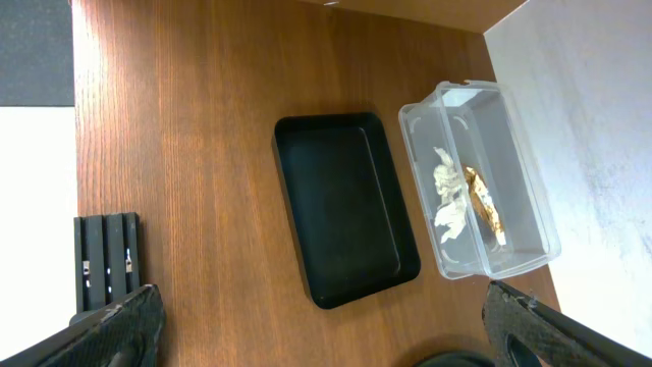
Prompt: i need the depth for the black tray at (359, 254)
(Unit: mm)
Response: 516mm.

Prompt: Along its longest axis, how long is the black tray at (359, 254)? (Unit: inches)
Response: 11.1in.

